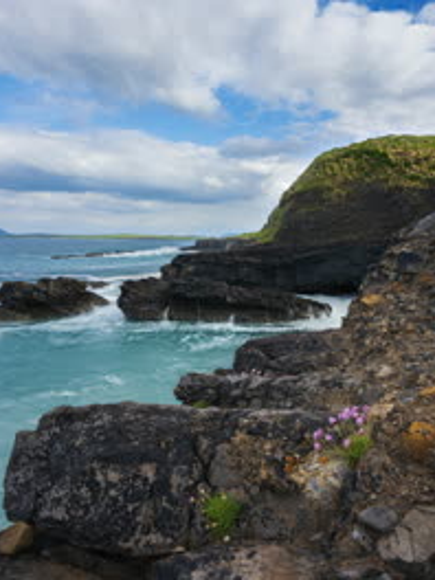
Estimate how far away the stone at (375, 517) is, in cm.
315.4
